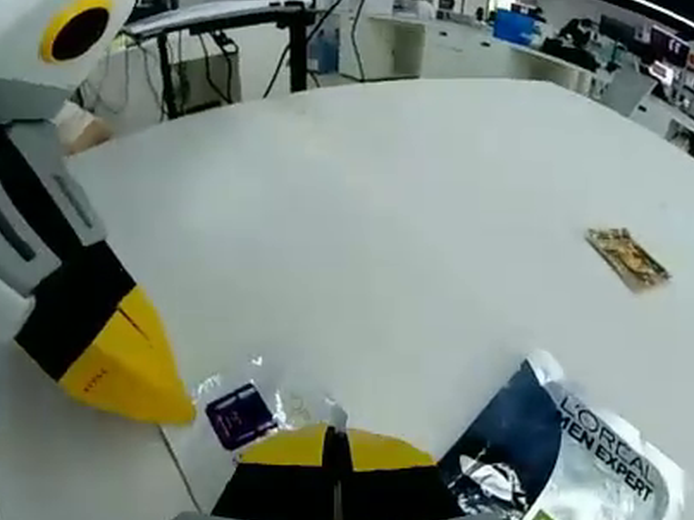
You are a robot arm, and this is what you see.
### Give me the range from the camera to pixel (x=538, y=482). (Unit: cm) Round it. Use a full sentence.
The range from the camera to pixel (x=538, y=482) is 10 centimetres.

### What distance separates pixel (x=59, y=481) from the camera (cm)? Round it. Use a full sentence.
From the lens, pixel (x=59, y=481) is about 9 centimetres away.

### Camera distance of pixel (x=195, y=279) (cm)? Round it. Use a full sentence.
The camera sees pixel (x=195, y=279) at a depth of 18 centimetres.

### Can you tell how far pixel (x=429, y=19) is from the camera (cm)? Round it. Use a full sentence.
Looking through the camera, pixel (x=429, y=19) is about 273 centimetres away.

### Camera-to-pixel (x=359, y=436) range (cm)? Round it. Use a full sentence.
Pixel (x=359, y=436) has a depth from the camera of 10 centimetres.

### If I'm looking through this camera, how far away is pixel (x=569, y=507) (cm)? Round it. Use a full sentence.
Along the camera's viewing axis, pixel (x=569, y=507) is 9 centimetres out.

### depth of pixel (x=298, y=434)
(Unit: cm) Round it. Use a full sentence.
The camera's distance to pixel (x=298, y=434) comes out to 10 centimetres.

